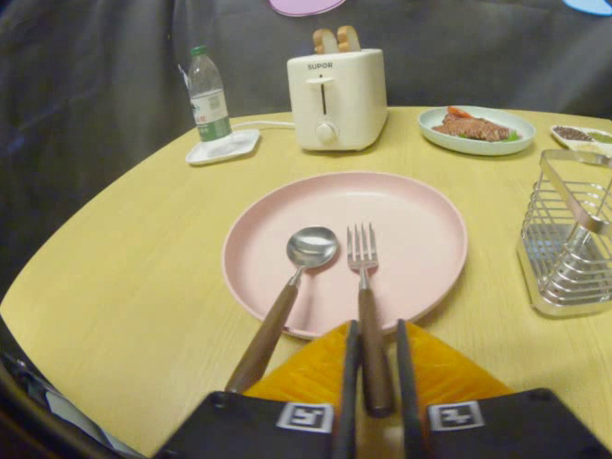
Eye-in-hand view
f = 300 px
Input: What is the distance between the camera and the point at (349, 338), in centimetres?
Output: about 13.2 centimetres
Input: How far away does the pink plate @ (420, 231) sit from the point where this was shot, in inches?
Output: about 10.3 inches
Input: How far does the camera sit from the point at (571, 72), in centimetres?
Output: about 43.6 centimetres
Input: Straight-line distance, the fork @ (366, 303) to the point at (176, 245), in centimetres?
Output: about 24.7 centimetres
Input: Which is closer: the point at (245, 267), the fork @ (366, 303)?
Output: the fork @ (366, 303)
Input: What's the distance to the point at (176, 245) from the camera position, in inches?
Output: about 13.1 inches
